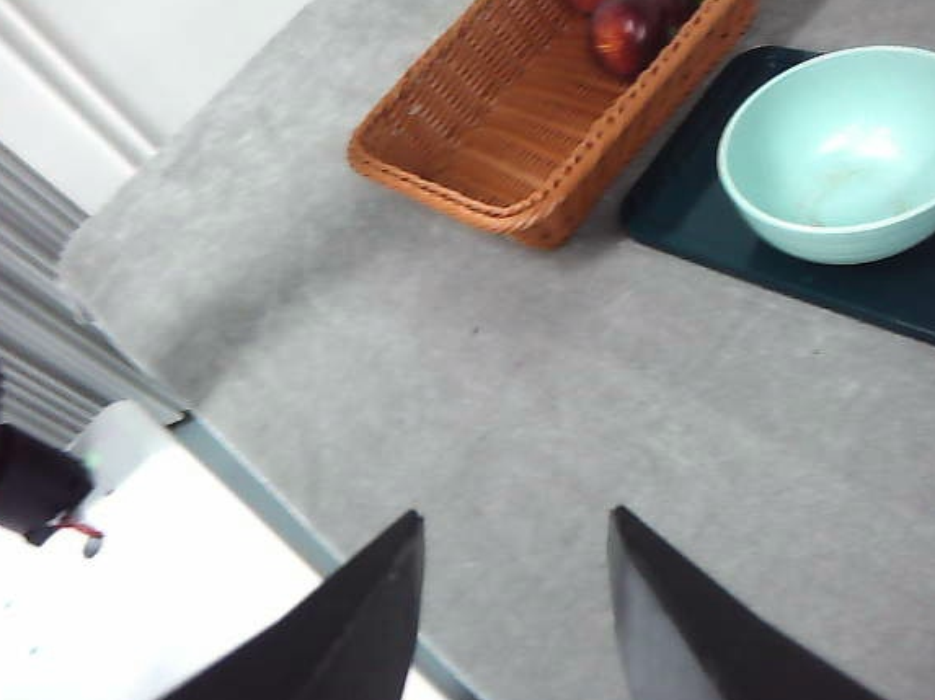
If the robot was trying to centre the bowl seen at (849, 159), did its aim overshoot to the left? Yes.
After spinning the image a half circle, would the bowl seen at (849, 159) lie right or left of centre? Left.
